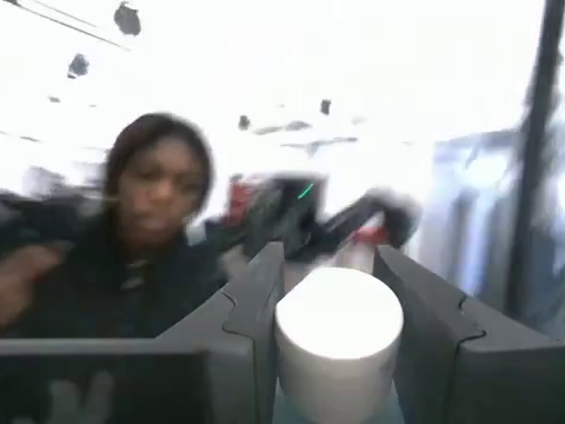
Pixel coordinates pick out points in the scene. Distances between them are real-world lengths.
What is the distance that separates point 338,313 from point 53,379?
5.2 cm

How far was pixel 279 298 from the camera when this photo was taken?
0.266 ft

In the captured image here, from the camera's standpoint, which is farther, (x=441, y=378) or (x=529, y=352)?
(x=441, y=378)

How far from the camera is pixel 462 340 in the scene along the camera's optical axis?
58 millimetres

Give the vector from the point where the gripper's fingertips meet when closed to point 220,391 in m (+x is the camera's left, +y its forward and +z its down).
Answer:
(0.023, -0.062, 0.002)

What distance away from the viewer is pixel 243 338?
0.059 m

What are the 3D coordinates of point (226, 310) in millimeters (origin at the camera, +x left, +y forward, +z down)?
(10, 68, 17)

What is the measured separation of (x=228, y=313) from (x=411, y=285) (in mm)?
37

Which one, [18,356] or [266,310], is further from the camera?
[266,310]

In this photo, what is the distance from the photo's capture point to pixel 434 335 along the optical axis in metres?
0.065

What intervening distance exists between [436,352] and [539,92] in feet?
2.612

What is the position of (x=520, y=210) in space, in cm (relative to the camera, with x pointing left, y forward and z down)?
(-42.5, 65.8, -0.3)

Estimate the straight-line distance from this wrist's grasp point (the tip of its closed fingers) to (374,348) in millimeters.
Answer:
39

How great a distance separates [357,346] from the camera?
7.0 cm

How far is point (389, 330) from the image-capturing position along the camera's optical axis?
0.072 m

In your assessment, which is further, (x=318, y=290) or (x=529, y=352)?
(x=318, y=290)

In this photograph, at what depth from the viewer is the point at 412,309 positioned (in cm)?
7.4

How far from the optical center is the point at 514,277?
65.5 cm

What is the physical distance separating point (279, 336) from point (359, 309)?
0.017 meters

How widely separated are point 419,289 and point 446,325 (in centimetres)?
1.4

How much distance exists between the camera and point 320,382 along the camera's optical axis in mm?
71

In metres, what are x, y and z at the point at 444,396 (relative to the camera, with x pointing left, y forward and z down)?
(-0.027, 0.063, 0.031)
